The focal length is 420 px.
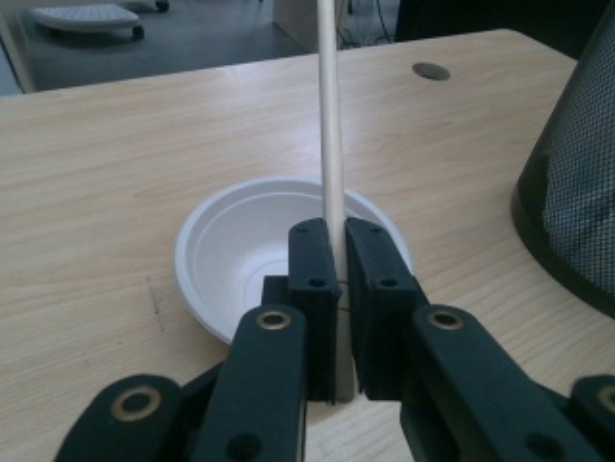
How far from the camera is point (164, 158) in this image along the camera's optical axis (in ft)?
1.16

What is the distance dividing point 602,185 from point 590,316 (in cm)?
9.3

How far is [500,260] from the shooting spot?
32.2 centimetres

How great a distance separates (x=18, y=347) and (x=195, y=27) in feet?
6.90

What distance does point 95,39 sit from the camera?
1785 mm

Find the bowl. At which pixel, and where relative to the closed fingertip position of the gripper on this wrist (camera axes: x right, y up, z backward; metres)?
(250, 247), offset (-0.045, -0.004, -0.172)

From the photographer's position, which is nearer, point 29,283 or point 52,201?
point 29,283

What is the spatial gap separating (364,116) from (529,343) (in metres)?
0.27

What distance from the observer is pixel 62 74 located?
156.5cm

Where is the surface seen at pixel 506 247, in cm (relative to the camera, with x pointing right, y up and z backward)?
(15.6, -1.3, -33.2)

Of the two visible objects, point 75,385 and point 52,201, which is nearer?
point 75,385

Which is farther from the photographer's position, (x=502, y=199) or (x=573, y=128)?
(x=502, y=199)

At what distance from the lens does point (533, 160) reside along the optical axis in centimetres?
34.1

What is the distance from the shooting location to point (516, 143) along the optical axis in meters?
0.44

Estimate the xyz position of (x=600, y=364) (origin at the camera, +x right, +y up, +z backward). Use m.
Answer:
(0.185, -0.085, -0.269)

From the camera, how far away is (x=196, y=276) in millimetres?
233

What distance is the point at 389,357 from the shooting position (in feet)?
0.27

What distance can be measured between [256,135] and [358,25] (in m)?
2.05
